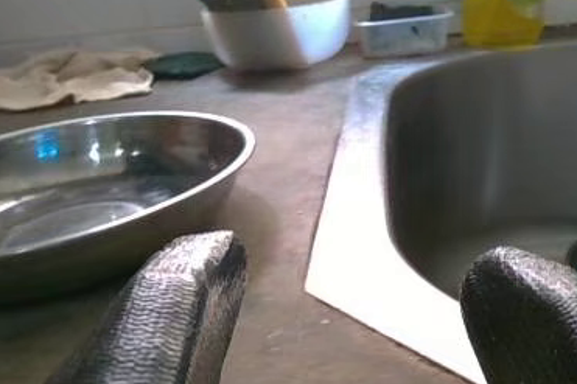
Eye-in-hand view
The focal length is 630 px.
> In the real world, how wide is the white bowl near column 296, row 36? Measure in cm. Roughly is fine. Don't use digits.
Five centimetres.
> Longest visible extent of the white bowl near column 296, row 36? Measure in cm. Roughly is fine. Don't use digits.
Twelve centimetres.
